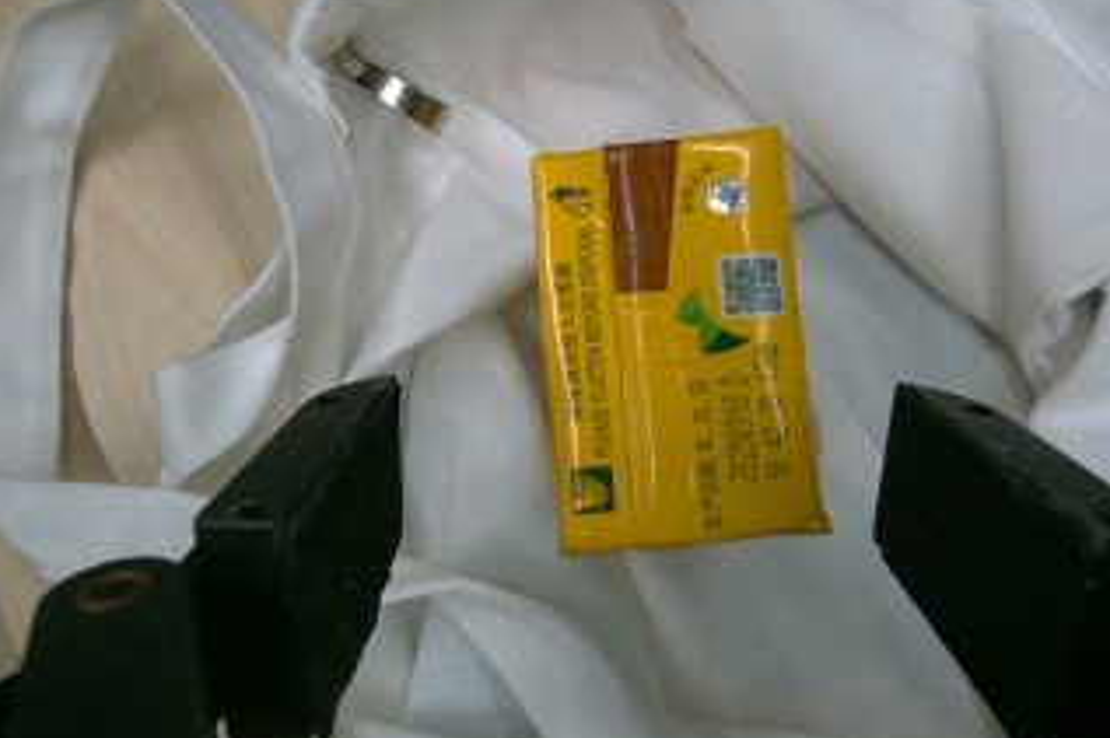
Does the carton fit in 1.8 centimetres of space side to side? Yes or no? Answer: No
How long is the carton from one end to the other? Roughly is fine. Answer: 6 centimetres, roughly.
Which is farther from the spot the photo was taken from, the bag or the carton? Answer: That would be the bag.
